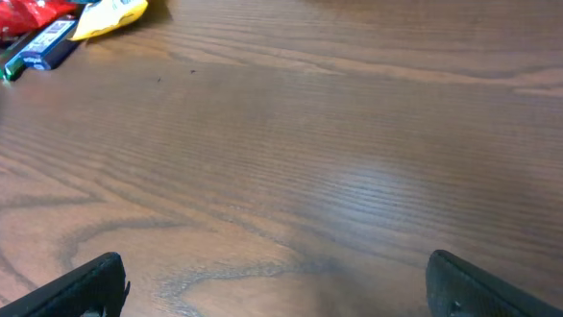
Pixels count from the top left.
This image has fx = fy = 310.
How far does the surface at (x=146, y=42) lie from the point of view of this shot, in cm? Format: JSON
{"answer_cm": 38.0}
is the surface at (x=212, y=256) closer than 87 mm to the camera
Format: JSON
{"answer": false}
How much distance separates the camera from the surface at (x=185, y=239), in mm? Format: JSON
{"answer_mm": 222}
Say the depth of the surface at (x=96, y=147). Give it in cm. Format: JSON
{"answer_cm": 28.7}
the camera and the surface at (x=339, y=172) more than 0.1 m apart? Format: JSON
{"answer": true}
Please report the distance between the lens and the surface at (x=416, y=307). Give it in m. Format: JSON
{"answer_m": 0.180}
